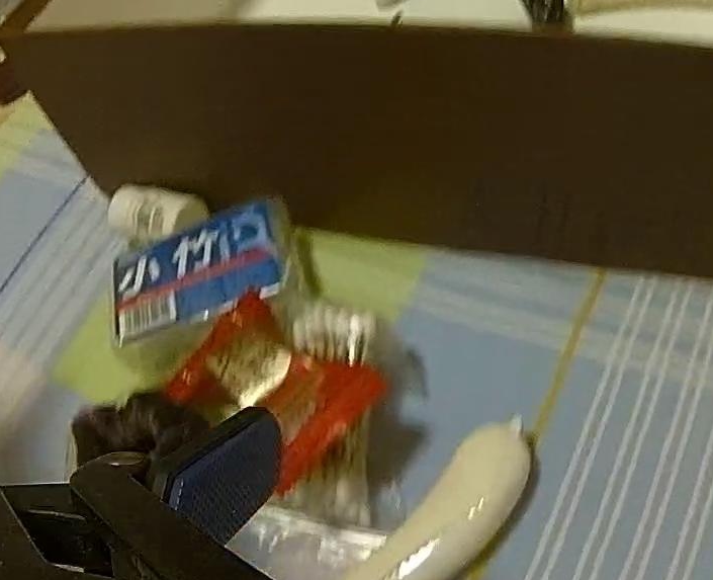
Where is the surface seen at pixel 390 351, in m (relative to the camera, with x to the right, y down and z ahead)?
(0.012, 0.022, 0.276)

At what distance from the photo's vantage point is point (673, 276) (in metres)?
0.273

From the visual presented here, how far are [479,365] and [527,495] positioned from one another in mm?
54

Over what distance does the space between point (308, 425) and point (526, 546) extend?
8.1 cm

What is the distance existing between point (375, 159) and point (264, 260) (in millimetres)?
61

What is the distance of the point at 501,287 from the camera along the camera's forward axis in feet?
0.968

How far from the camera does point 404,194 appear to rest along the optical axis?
0.289m

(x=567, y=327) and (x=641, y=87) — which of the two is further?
(x=567, y=327)

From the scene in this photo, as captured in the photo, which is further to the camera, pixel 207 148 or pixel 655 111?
pixel 207 148

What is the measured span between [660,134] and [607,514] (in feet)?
0.410

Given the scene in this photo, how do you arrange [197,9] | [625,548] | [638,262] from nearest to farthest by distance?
1. [625,548]
2. [638,262]
3. [197,9]

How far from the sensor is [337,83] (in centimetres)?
24.8

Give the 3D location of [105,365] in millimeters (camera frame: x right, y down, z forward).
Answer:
(-115, 35, 331)

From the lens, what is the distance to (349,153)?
28.0cm

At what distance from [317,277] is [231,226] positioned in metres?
0.043

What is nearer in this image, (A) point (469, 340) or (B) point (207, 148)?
(A) point (469, 340)

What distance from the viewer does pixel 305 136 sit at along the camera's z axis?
0.917 feet

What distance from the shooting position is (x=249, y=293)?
28.1cm

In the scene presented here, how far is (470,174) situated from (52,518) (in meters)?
0.205

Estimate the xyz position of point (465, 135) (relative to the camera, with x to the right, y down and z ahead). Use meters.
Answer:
(0.036, -0.052, 0.248)

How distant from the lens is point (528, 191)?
26.0cm

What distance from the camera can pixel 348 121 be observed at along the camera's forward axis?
10.38 inches

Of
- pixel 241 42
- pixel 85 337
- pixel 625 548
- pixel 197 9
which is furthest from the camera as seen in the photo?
pixel 197 9
